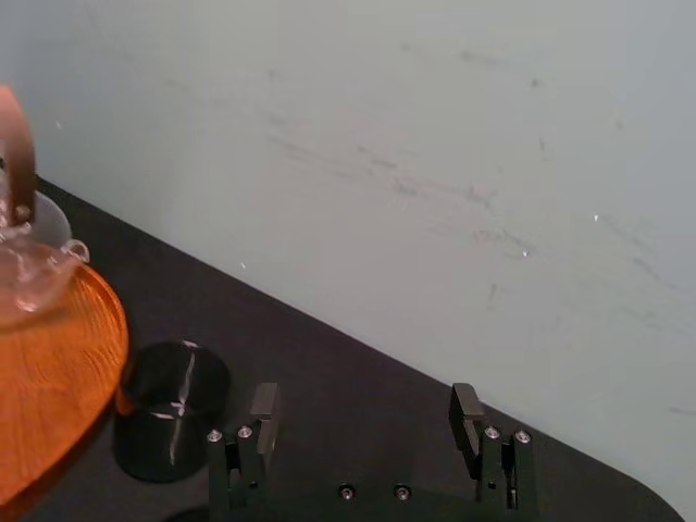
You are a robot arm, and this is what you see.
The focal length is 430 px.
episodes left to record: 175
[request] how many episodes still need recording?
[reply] There are 175 episodes left to record.
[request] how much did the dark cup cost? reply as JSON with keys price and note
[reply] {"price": null, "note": "can't tell the price from a photo"}
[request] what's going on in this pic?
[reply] A gripper's two black jaws are over a dark surface next to a dark glossy cup and a round wooden tray with a clear glass vessel, with a scuffed pale wall behind.
[request] I want to know how far the spot at pixel 137,347 is from the camera.
[reply] 354 mm
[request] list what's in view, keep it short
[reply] wooden tray, clear glass vessel, dark cup, gripper jaws, dark tabletop, pale wall
[request] Tell me the distance between the camera and the tray located at 54,370.
[reply] 306 mm
